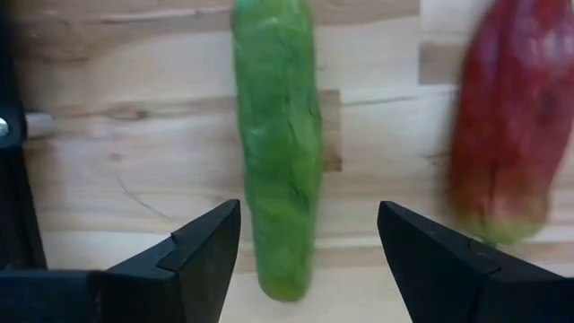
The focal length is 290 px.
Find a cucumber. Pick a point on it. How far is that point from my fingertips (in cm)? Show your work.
Where the fingertips would meet: at (316, 214), depth ~ 11.0 cm
Cucumber: at (272, 22), depth ~ 11.3 cm
Ahead = object depth - fingertip depth = 11.3 - 11.0 = 0.3 cm
Right of the fingertips ~ -1.7 cm
Down from the fingertips ~ -7.4 cm
Distance = sqrt(ahead**2 + right**2 + down**2) = sqrt(0.3**2 + (-1.7)**2 + (-7.4)**2) = 7.6 cm
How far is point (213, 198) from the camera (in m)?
0.167
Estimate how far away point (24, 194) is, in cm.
16.7
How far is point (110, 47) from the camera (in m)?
0.152
